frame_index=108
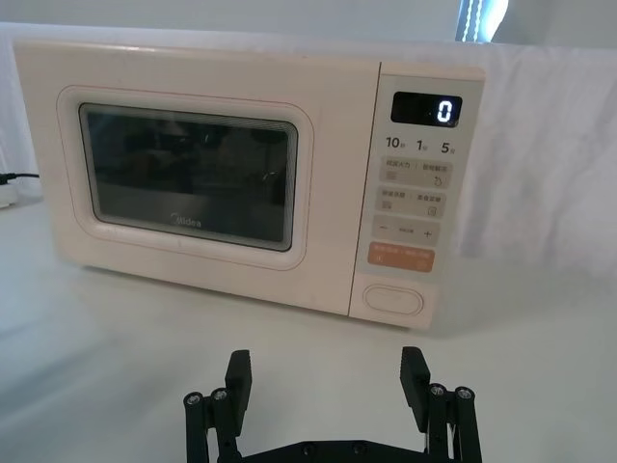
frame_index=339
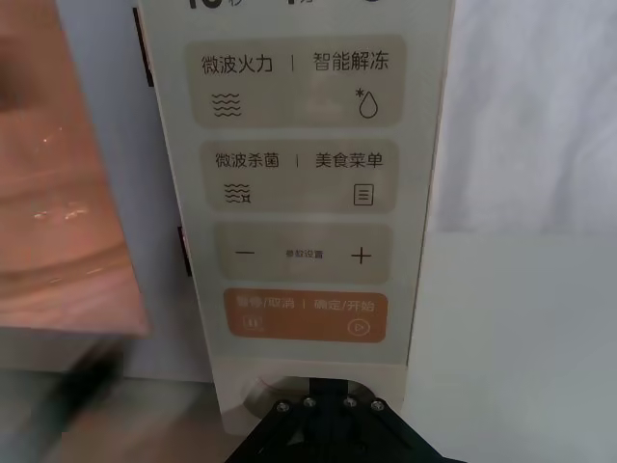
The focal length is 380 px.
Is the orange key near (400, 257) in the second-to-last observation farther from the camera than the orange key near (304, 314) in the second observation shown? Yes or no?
yes

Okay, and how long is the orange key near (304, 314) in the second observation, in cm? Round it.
6 cm

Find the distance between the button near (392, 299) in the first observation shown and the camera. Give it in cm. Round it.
36 cm

